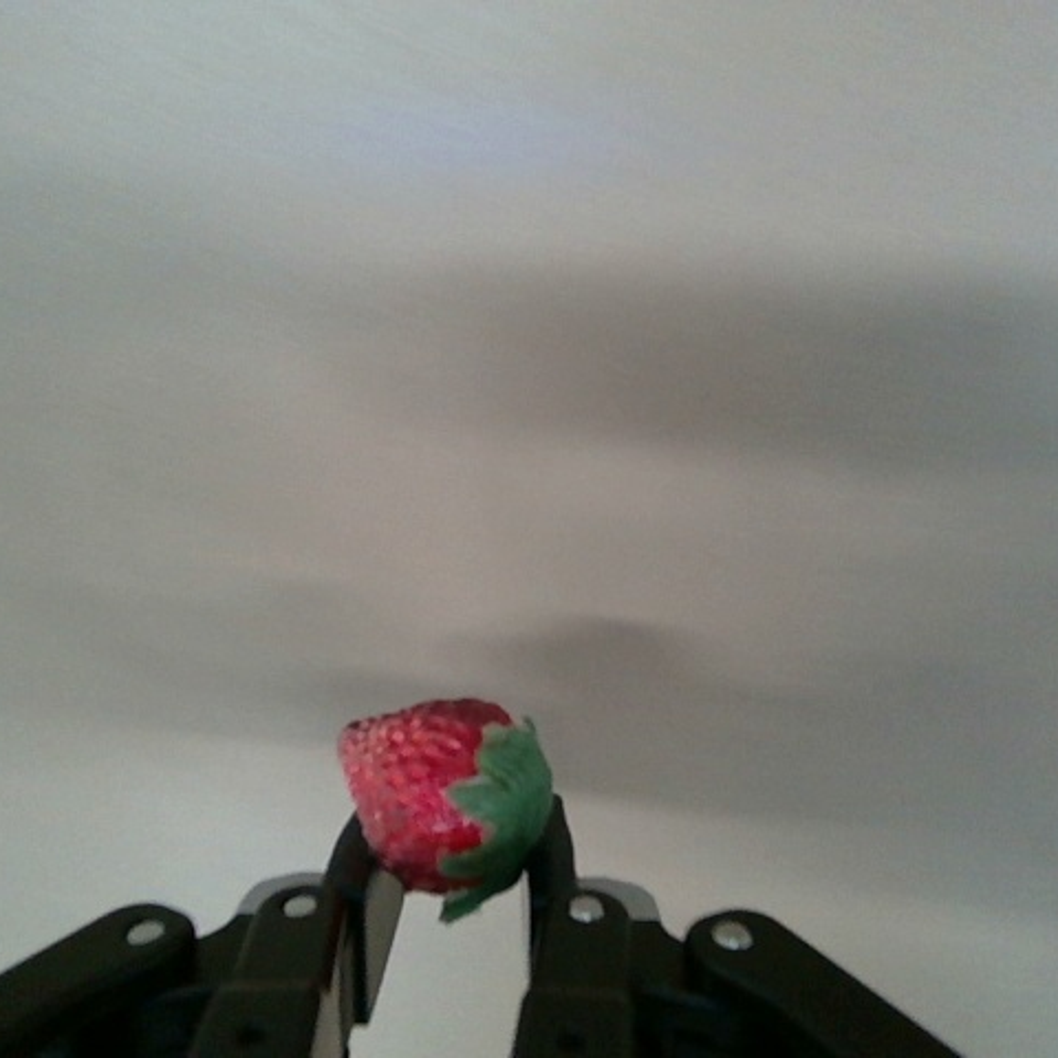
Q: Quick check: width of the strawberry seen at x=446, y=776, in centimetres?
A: approximately 3.2 centimetres
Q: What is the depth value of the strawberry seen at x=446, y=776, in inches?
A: approximately 5.1 inches
